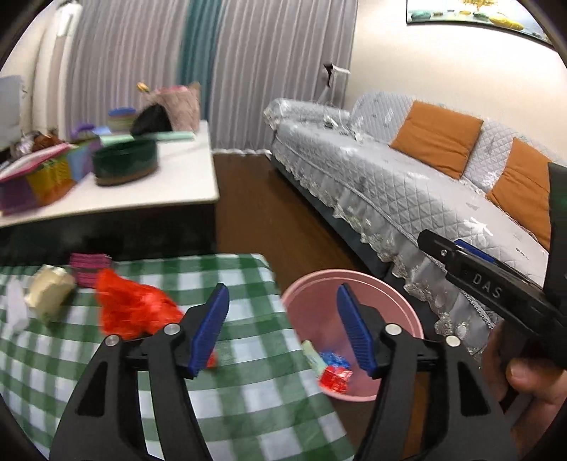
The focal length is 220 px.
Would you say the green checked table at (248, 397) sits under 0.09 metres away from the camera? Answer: No.
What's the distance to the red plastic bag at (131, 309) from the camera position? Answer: 0.167 metres or so.
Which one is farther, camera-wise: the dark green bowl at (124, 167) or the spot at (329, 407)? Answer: My answer is the dark green bowl at (124, 167).
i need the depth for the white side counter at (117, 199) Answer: Close to 0.251 metres.
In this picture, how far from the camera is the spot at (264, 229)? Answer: It's about 0.996 metres away.
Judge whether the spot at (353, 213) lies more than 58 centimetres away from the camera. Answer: Yes.
